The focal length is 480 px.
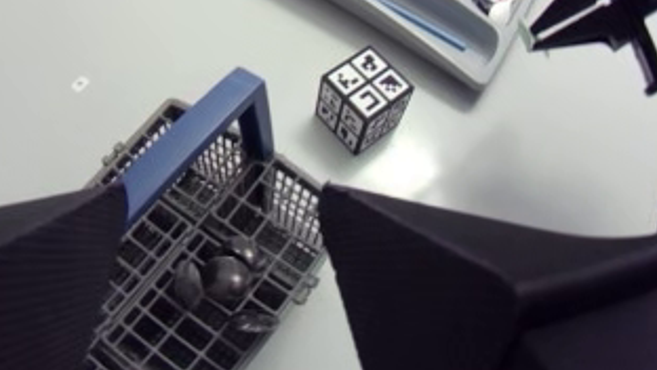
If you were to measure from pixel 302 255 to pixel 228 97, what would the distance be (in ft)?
0.386

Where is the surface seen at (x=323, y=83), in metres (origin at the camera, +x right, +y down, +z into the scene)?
(-0.004, -0.088, 0.409)

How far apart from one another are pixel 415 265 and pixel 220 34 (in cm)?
46.4

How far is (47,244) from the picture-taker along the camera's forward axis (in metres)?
0.064

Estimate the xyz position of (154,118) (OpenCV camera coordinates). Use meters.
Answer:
(-0.115, -0.042, 0.301)

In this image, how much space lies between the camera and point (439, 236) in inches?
2.73

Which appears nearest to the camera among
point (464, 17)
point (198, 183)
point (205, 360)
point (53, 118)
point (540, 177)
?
point (205, 360)

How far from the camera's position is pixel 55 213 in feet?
0.226

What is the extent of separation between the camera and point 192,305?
0.257m

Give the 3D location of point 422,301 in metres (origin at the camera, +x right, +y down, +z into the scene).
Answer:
(0.015, 0.018, 0.072)

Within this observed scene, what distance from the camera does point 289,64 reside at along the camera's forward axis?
0.478 m

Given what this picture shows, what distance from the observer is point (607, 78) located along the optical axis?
528 millimetres

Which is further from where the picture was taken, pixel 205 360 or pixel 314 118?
pixel 314 118

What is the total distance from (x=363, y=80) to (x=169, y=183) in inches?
10.07

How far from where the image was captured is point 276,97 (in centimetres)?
46.1

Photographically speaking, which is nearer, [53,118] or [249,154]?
[249,154]

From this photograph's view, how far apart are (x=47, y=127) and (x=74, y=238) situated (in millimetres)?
416

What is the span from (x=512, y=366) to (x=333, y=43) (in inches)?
18.82

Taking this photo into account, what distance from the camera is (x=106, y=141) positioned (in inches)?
16.42

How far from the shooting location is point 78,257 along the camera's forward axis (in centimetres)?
7.8

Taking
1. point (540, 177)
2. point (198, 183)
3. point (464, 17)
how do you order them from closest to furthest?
1. point (198, 183)
2. point (540, 177)
3. point (464, 17)

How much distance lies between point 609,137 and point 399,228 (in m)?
0.525

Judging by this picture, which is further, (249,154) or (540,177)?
(540,177)
